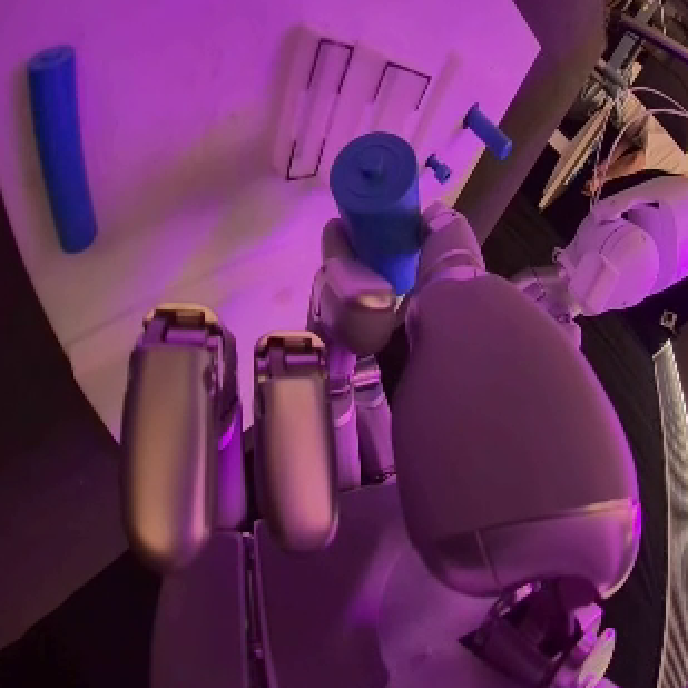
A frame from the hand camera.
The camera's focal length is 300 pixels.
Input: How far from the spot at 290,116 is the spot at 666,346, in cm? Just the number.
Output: 343.5
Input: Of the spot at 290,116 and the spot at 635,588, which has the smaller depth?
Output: spot at 290,116
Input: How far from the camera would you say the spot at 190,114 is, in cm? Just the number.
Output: 9.2
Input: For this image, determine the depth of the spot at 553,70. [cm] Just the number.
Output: 25.8
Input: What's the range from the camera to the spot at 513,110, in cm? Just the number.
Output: 27.1
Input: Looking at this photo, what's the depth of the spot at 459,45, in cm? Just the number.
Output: 14.7
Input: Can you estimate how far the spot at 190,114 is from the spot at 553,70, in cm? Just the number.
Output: 43.2
